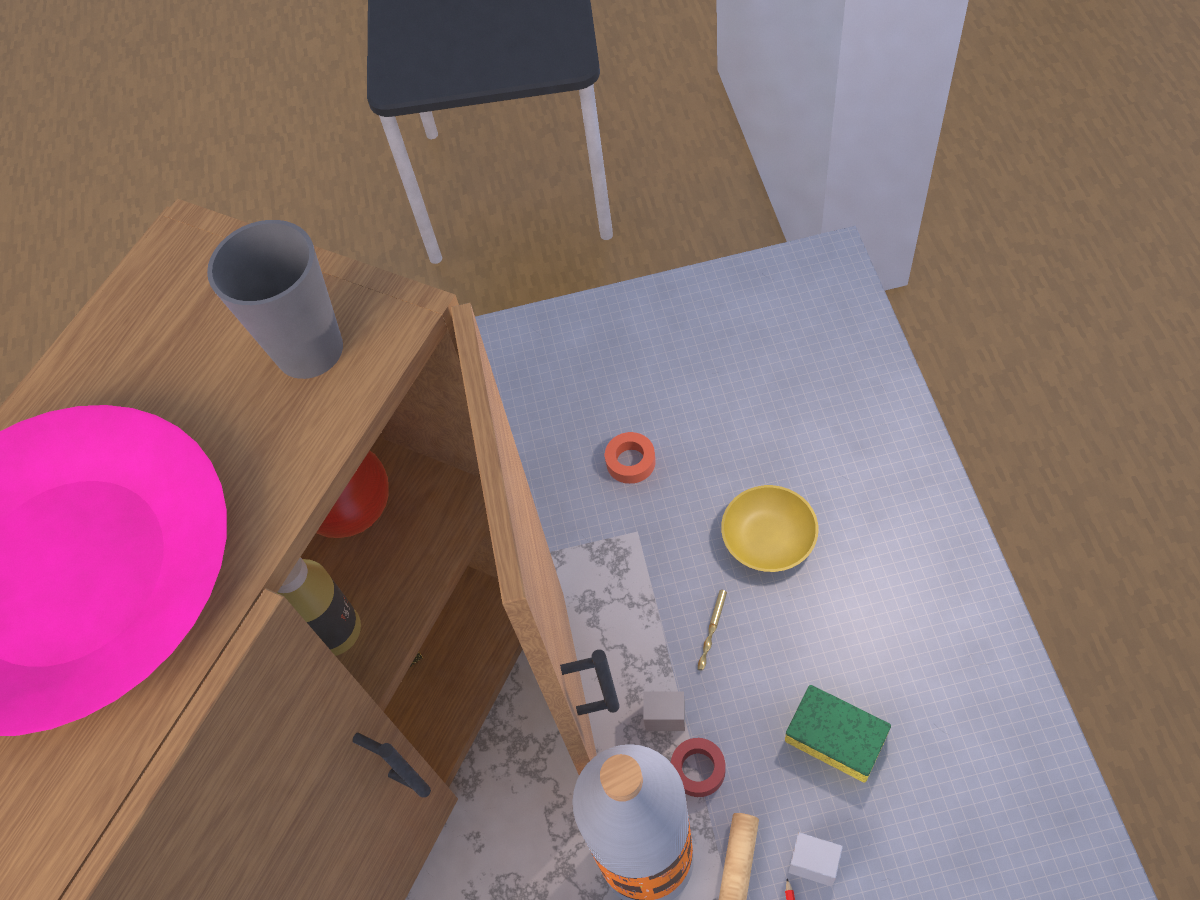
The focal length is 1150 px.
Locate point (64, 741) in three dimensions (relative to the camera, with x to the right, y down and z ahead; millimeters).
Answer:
(-306, 167, 657)

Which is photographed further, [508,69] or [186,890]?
[508,69]

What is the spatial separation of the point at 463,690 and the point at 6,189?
2.238 meters

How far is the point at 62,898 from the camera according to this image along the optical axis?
61.3cm

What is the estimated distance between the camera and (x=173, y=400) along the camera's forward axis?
77.0cm

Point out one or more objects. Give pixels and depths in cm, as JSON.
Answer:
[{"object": "block", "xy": [815, 859], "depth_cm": 103.5}, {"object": "cup", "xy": [286, 316], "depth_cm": 70.0}]

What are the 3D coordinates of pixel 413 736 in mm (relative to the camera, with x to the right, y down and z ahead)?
(-187, 288, 1154)

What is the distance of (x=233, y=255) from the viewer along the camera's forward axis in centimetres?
71.8

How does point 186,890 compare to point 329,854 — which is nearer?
point 186,890

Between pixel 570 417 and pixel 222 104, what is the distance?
6.355 ft

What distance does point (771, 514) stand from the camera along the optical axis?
4.115 feet

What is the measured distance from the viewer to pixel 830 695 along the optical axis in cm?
112.1

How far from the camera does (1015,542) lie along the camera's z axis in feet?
6.795

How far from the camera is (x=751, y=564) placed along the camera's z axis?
3.980 ft

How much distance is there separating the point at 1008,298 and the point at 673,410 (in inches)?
50.11

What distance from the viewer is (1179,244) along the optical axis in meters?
2.361

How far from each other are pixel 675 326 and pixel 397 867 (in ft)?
2.277

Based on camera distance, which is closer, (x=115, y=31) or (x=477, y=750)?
(x=477, y=750)
